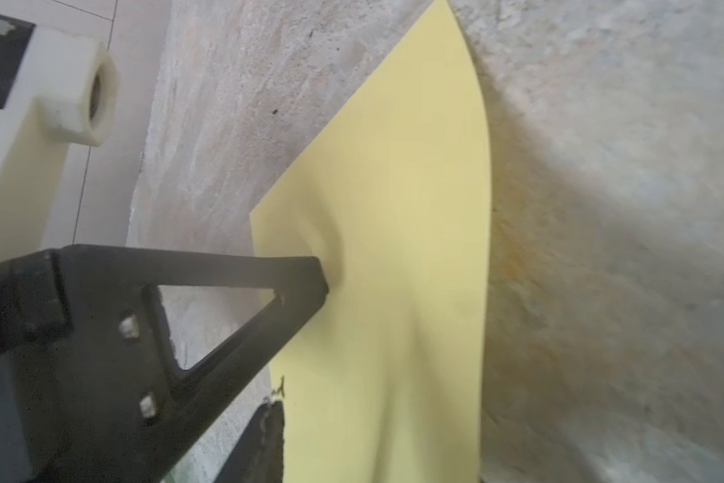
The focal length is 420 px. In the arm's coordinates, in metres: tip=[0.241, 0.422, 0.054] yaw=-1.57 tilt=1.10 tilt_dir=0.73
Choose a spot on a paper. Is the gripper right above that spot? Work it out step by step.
Paper: pixel (399, 237)
Where the gripper would land: (458, 398)
Offset right in the picture ≈ -0.016 m
Offset up in the picture ≈ 0.043 m
Picture right, in the arm's axes = (cos(yaw), sin(yaw)) = (cos(-1.57), sin(-1.57)) = (0.001, -1.000)
Picture up, in the arm's axes = (-sin(yaw), cos(yaw)) = (1.000, 0.001)
Move = offset right × picture right + offset up × picture up = -0.016 × (0.001, -1.000) + 0.043 × (1.000, 0.001) = (0.043, 0.016) m
Goal = tip + move = (0.241, 0.422) + (0.043, 0.016) = (0.284, 0.438) m
Distance to move = √(0.043² + 0.016²) = 0.046 m
Lined up (within 0.02 m)? 0.046 ≥ 0.02, so no
